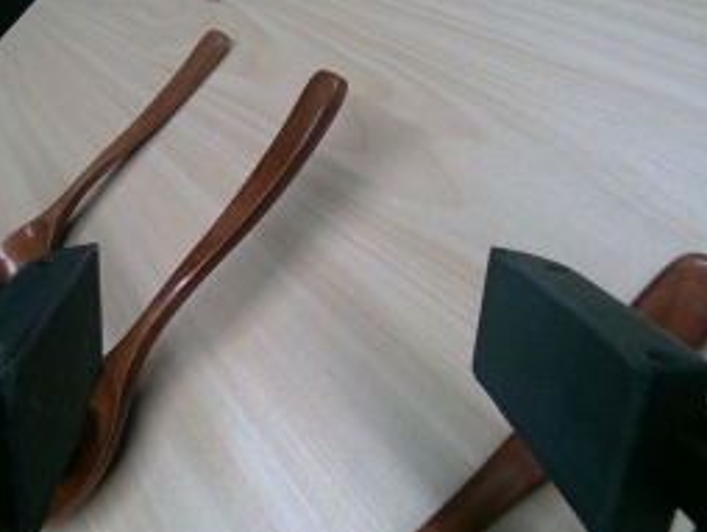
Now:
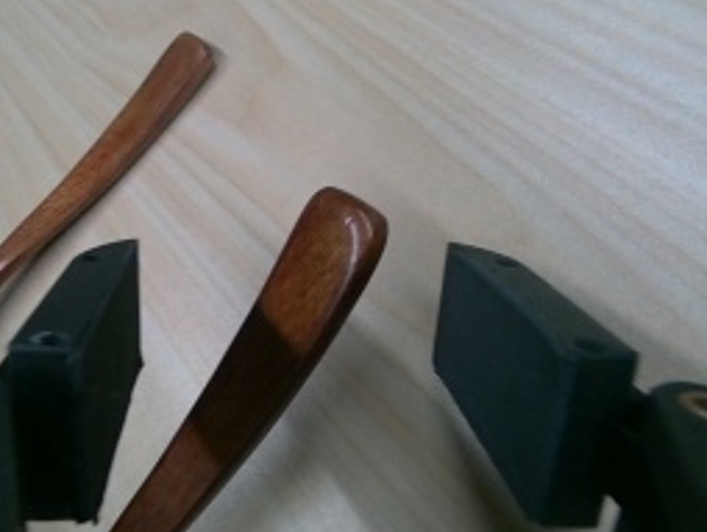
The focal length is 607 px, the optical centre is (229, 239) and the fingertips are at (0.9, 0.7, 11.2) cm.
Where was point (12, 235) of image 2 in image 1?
[102, 154]
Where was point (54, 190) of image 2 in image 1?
[128, 127]
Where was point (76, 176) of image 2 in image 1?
[143, 118]
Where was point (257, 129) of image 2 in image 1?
[256, 75]
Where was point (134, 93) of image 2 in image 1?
[179, 69]
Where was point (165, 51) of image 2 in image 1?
[198, 42]
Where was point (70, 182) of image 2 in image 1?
[139, 121]
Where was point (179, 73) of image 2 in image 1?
[206, 52]
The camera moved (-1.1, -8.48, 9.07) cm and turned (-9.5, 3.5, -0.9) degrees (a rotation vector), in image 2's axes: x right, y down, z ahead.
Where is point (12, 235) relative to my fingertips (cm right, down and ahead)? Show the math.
Match in image 1: (102, 154)
Lens distortion: small
Corrected for the turn = (102, 154) rotated by (9.5, -3.5, 0.9) degrees = (59, 43)
Disparity in y = 43 - 235 = -192 px
Pixels from centre = 43 - 239 = -196 px
Depth = (focal length * move down - pixels from centre * move ahead) / disparity = (607 * (-8.48) - (-196) * 9.07) / (-192) = (-5147.36 - (-1777.72)) / (-192) = -3369.64 / (-192) = 17.6 cm
Right of the camera = (x - centre x) * depth / focal length = (12 - 229) * 17.6 / 607 = -6.3 cm
Down from the camera = (y - centre y) * depth / focal length = (235 - 239) * 17.6 / 607 = -0.1 cm
Offset = (right, down, depth) - fingertips = (-6.3, -0.1, 17.6) - (0.9, 0.7, 11.2) = (-7.2, -0.8, 6.4) cm
Between the fingers? no
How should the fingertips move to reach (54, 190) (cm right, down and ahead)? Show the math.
Match in image 1: (128, 127)
Lens distortion: small
Corrected for the turn = (128, 127) rotated by (9.5, -3.5, 0.9) degrees = (86, 14)
Disparity in y = 14 - 190 = -176 px
Pixels from centre = 14 - 239 = -225 px
Depth = (focal length * move down - pixels from centre * move ahead) / disparity = (607 * (-8.48) - (-225) * 9.07) / (-176) = (-5147.36 - (-2040.75)) / (-176) = -3106.61 / (-176) = 17.7 cm
Right of the camera = (x - centre x) * depth / focal length = (54 - 229) * 17.7 / 607 = -5.1 cm
Down from the camera = (y - centre y) * depth / focal length = (190 - 239) * 17.7 / 607 = -1.4 cm
Offset = (right, down, depth) - fingertips = (-5.1, -1.4, 17.7) - (0.9, 0.7, 11.2) = (-6.0, -2.1, 6.5) cm
Between the fingers? no
